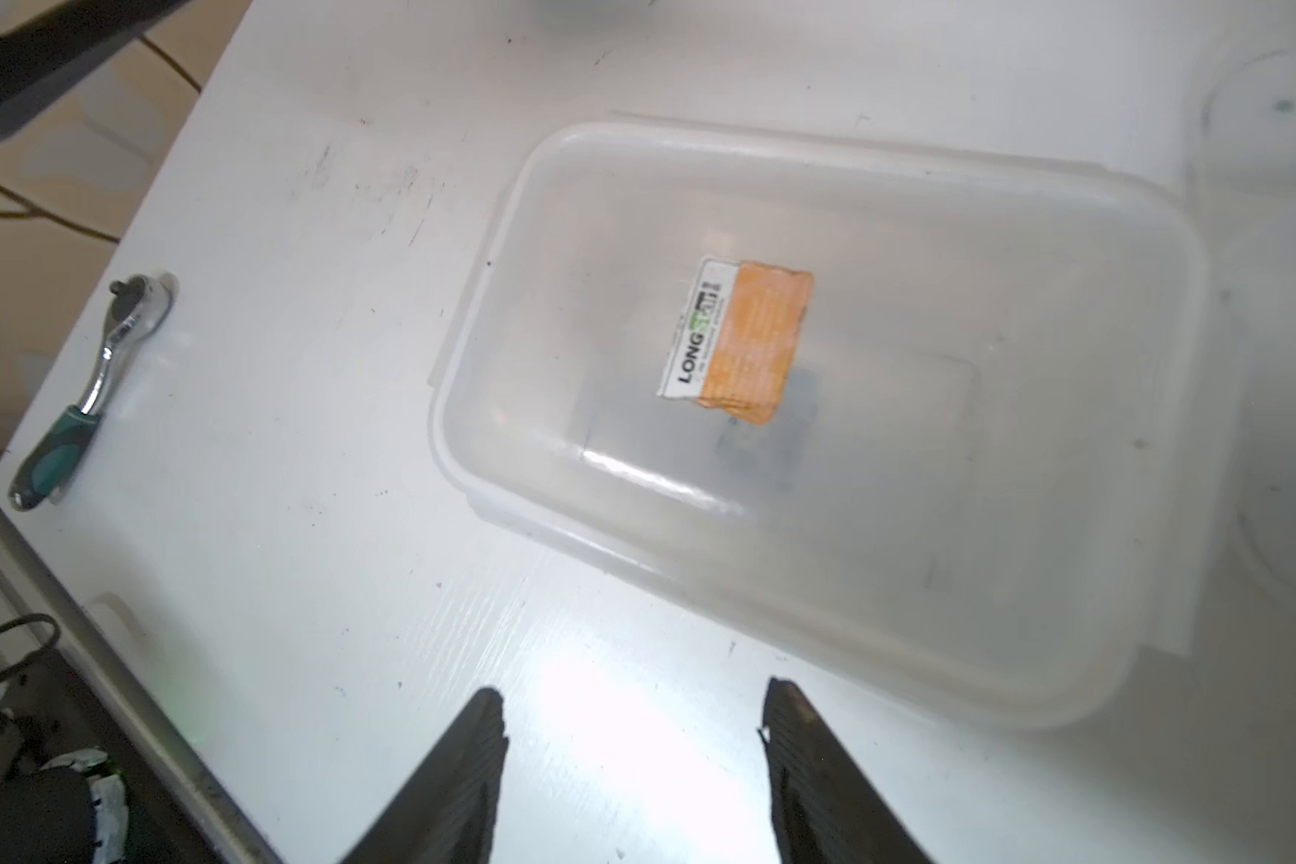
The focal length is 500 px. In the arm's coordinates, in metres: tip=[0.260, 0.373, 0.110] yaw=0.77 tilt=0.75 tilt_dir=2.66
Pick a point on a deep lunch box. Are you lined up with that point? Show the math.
Deep lunch box: pixel (828, 414)
Going straight down, the gripper lands at: (702, 645)
Offset right in the image ≈ 0.051 m
Offset up in the image ≈ 0.080 m
Image right, in the arm's axes = (cos(yaw), sin(yaw)) = (cos(0.77), sin(0.77)) = (0.718, 0.696)
Image up, in the arm's axes = (-sin(yaw), cos(yaw)) = (-0.696, 0.718)
Move = offset right × image right + offset up × image up = 0.051 × (0.718, 0.696) + 0.080 × (-0.696, 0.718) = (-0.019, 0.093) m
Target = tip + move = (0.260, 0.373) + (-0.019, 0.093) = (0.241, 0.466) m
Distance to move = √((-0.019)² + 0.093²) = 0.095 m
Lined up (within 0.02 m)? 0.095 ≥ 0.02, so no
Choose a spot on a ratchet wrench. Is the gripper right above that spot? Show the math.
Ratchet wrench: pixel (95, 385)
Going straight down, the gripper lands at: (702, 645)
Offset right in the image ≈ -0.400 m
Offset up in the image ≈ 0.134 m
Image right, in the arm's axes = (cos(yaw), sin(yaw)) = (cos(0.77), sin(0.77)) = (0.718, 0.696)
Image up, in the arm's axes = (-sin(yaw), cos(yaw)) = (-0.696, 0.718)
Move = offset right × image right + offset up × image up = -0.400 × (0.718, 0.696) + 0.134 × (-0.696, 0.718) = (-0.380, -0.182) m
Target = tip + move = (0.260, 0.373) + (-0.380, -0.182) = (-0.120, 0.191) m
Distance to move = √((-0.380)² + (-0.182)²) = 0.421 m
Lined up (within 0.02 m)? 0.421 ≥ 0.02, so no
